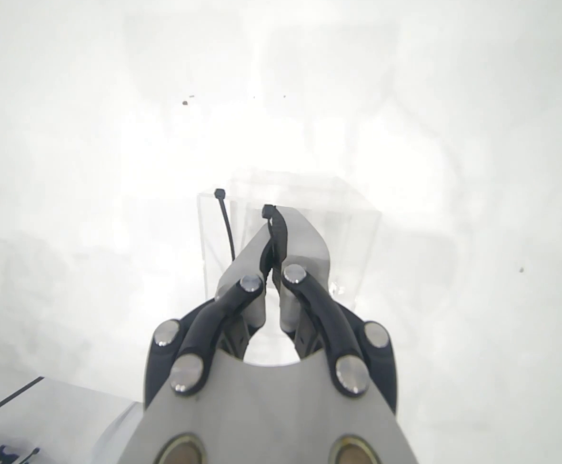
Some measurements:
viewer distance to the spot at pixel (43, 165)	155 mm
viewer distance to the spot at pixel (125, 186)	154 mm
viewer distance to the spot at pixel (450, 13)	94 mm
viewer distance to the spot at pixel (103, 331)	233 mm
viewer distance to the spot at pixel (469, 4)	92 mm
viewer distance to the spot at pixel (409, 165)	124 mm
